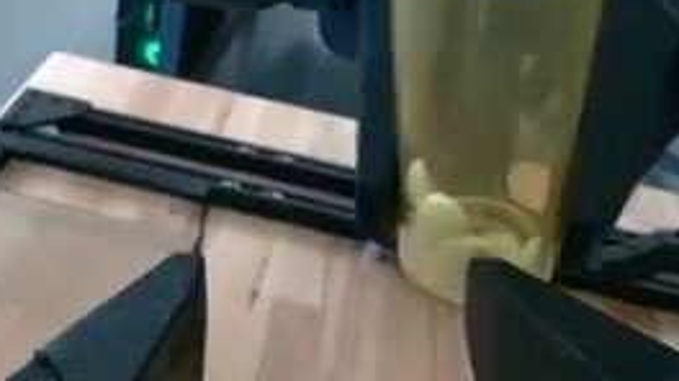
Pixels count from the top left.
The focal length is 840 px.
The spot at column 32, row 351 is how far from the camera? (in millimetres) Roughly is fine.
Around 347 mm.
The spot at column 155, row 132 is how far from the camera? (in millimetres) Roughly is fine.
Around 728 mm.
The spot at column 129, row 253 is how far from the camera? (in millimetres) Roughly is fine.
Around 407 mm.
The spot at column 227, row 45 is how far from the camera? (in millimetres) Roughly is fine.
Around 2621 mm.
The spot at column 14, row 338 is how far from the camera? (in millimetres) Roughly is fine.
Around 350 mm.
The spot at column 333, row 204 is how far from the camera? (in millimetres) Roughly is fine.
Around 699 mm.
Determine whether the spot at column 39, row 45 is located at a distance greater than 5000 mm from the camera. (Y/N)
N.
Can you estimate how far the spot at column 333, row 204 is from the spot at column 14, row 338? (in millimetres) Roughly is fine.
Around 376 mm.
